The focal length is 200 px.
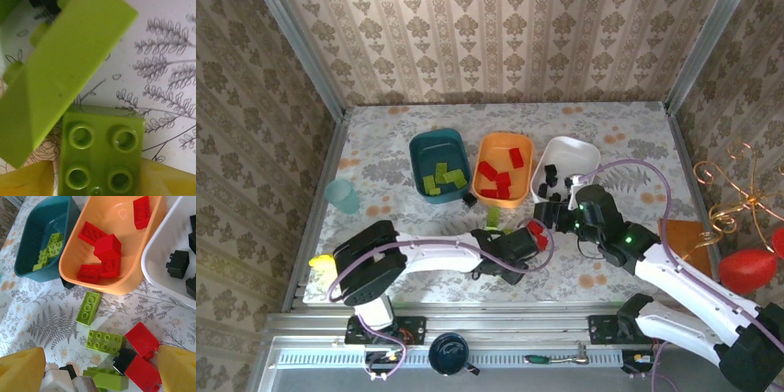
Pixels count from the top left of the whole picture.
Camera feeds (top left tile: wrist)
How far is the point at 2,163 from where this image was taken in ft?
0.318

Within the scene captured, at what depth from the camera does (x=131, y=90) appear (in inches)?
3.71

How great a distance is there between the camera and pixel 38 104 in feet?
0.205

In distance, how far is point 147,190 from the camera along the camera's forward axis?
0.069 meters

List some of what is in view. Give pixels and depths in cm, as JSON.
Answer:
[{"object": "lime green brick", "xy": [99, 151], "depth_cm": 7.7}]

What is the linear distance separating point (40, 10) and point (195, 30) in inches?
2.76

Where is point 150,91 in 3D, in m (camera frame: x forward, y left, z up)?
(0.094, -0.024, 0.003)

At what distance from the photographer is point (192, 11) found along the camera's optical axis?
0.090 metres

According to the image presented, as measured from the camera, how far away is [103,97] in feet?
0.309

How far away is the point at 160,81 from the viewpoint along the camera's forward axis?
0.094m

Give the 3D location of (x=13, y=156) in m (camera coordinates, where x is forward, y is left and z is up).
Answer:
(0.064, 0.028, -0.019)

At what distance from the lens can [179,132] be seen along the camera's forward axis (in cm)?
9.7

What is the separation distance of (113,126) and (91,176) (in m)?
0.022

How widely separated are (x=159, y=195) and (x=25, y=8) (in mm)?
91

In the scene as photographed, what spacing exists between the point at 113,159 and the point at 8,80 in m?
0.048

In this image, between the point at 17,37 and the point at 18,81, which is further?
the point at 17,37

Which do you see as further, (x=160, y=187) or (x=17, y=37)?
(x=17, y=37)
